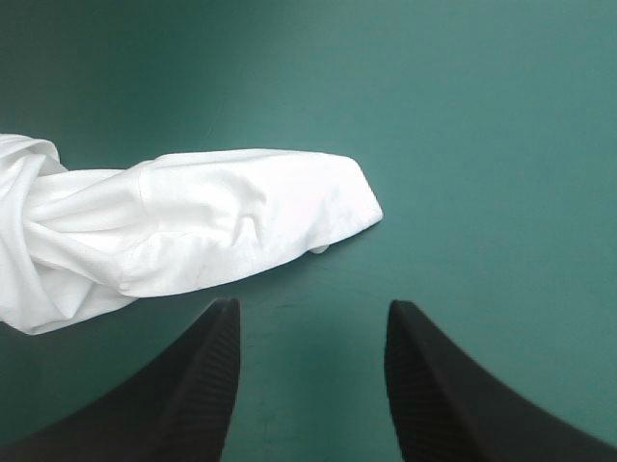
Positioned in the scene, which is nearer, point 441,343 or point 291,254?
point 441,343

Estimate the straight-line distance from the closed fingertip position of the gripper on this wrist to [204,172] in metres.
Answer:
0.221

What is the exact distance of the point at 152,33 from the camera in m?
0.399

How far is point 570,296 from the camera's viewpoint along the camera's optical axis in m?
0.340

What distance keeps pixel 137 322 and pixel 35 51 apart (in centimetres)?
24.1

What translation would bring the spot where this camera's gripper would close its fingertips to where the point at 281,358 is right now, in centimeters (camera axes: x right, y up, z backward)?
(-1.9, -7.4, -21.5)

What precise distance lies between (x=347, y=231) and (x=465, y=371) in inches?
10.23

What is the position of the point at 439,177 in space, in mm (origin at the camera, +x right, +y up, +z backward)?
(101, 23, -364)

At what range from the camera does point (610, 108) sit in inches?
14.64

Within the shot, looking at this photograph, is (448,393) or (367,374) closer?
(448,393)

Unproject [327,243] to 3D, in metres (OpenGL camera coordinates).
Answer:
(0.014, -0.025, -0.339)

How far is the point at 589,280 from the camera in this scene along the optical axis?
1.122 ft

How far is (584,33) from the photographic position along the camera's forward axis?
387mm

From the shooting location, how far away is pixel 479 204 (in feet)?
1.175

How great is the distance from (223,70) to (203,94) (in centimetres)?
2.6

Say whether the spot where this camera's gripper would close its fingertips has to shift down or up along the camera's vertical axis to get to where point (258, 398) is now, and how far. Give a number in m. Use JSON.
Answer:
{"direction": "down", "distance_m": 0.100}

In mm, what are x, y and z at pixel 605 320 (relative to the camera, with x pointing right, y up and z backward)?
(208, -78, -335)

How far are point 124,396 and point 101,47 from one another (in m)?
0.385

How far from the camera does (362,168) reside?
36.8 centimetres

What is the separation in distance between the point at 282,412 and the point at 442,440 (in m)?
0.274

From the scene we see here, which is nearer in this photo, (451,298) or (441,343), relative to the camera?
(441,343)

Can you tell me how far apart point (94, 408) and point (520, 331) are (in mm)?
325

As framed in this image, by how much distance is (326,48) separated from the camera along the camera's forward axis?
0.392 m

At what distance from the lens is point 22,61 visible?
39.4 cm

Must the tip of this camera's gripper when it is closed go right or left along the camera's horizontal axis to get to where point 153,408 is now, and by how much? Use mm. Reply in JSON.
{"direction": "left", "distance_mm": 24}
